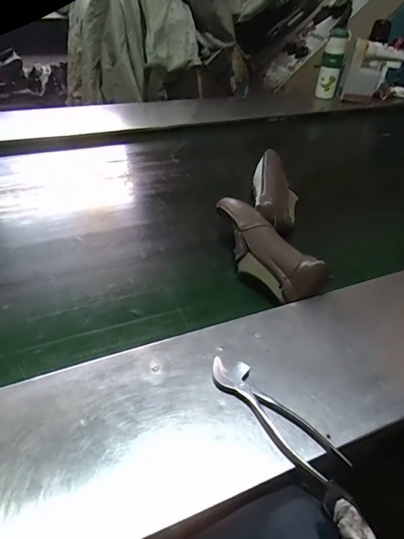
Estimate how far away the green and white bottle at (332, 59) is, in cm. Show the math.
Edges: (340, 27), (321, 99)
True size ≈ 25.5 cm
Size in pixels = √((340 − 321)² + (99 − 27)²) = 74 px
Focal length ≈ 400 px
Depth = focal length × true size / size in pixels = 400 × 25.5 / 74 = 137.8 cm
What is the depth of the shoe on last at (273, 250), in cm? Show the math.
Edges: (216, 204), (323, 287)
True size ≈ 24.1 cm
Size in pixels = √((323 − 216)² + (287 − 204)²) = 135 px
Depth = focal length × true size / size in pixels = 400 × 24.1 / 135 = 71.4 cm
